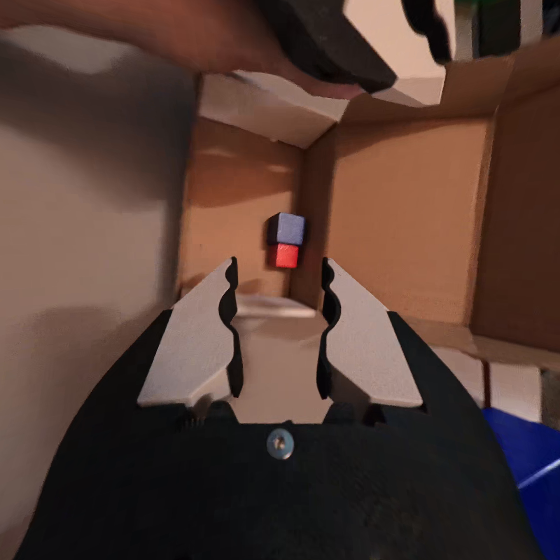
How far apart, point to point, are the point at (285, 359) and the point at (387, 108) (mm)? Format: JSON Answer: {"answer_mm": 223}
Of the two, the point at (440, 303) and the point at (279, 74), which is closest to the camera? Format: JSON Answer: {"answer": "point at (279, 74)"}
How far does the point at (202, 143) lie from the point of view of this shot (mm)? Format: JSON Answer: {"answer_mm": 190}
